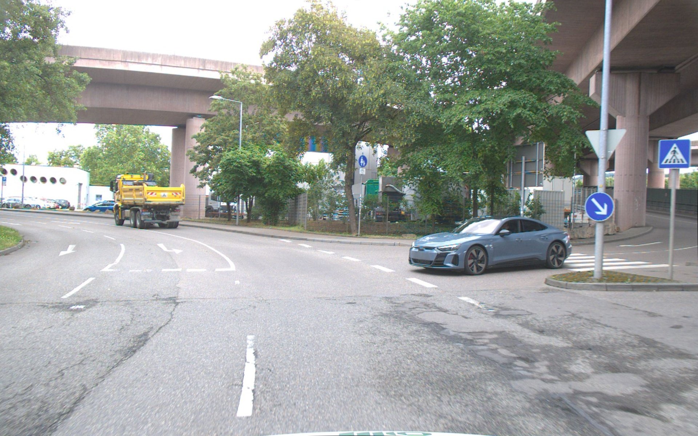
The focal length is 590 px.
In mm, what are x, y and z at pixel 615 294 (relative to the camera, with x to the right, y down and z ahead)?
(4854, 1431, 10934)

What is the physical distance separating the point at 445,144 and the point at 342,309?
865 inches

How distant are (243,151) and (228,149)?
6.94 meters

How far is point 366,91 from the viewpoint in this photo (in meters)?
28.7

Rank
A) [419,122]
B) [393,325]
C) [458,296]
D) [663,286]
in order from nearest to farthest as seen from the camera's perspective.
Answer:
[393,325] < [458,296] < [663,286] < [419,122]

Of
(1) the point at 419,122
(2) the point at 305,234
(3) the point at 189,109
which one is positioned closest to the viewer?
(1) the point at 419,122

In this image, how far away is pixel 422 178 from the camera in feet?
102

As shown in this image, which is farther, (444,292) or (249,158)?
(249,158)

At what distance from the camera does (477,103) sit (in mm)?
28942

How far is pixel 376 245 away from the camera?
25.2 metres

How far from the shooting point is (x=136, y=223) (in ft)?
123

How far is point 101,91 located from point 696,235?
45.5 m

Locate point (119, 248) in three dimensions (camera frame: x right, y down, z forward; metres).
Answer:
(-9.11, 1.25, 22.74)

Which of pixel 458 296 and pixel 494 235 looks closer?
pixel 458 296

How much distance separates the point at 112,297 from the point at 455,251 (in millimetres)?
7679

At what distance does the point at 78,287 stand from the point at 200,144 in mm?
34436

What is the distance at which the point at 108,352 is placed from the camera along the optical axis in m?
6.54

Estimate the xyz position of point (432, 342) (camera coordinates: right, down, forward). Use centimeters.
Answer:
(92, 145, 699)

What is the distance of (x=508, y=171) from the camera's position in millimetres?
29180

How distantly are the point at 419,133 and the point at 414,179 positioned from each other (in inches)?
244

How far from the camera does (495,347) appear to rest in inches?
265

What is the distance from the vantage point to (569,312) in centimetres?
903

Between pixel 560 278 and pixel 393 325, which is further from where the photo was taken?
pixel 560 278
